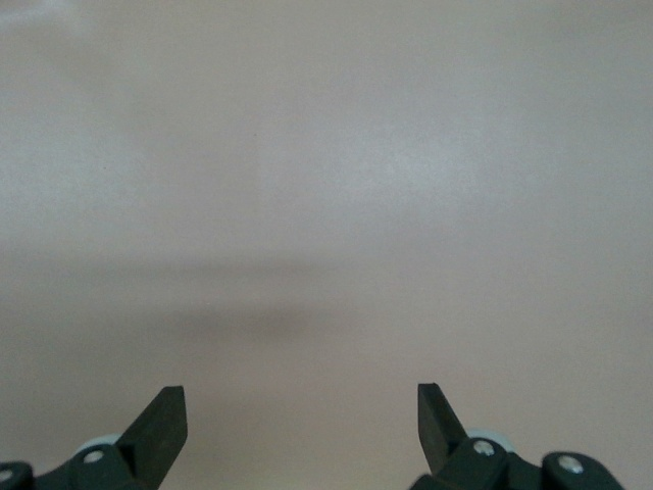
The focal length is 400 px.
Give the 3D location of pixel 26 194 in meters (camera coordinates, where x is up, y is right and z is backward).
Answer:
(0.084, -0.489, -0.631)

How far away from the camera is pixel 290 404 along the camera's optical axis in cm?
65.4

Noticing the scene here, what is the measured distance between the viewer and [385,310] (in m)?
0.631

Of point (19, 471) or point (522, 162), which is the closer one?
point (19, 471)

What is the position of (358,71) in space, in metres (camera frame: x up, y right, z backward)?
(0.263, 0.045, -0.593)

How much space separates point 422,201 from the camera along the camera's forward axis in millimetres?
612

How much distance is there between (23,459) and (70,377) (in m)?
0.173

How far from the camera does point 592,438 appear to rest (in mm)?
644

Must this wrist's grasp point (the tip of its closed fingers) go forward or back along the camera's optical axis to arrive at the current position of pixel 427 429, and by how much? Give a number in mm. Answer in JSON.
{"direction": "back", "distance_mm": 27}

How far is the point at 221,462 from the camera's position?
2.178ft

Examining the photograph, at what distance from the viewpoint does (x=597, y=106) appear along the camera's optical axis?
0.586 metres

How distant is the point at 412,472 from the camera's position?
2.151 ft

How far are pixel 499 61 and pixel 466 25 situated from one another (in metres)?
0.073

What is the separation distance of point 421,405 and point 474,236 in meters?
0.514

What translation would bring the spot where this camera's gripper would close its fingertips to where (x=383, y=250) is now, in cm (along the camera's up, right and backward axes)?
(5.3, 9.6, -45.8)

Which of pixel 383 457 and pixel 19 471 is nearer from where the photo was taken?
pixel 19 471

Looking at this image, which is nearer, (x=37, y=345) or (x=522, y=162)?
(x=522, y=162)

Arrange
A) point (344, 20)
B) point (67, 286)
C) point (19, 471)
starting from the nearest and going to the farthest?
1. point (19, 471)
2. point (344, 20)
3. point (67, 286)

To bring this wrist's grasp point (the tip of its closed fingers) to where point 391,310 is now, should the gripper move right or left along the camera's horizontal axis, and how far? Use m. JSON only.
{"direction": "right", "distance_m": 0.110}

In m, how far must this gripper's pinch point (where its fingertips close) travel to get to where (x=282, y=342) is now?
0.493

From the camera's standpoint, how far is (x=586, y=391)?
63.6cm

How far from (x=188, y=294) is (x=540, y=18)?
0.682 meters

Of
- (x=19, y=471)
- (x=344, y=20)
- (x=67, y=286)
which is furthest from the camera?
(x=67, y=286)

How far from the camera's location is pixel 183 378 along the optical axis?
0.654 m

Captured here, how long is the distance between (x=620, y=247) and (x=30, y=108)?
0.951 m

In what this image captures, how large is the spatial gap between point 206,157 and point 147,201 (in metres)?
0.119

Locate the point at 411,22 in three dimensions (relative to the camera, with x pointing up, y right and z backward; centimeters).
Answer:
(33.2, 12.3, -58.2)
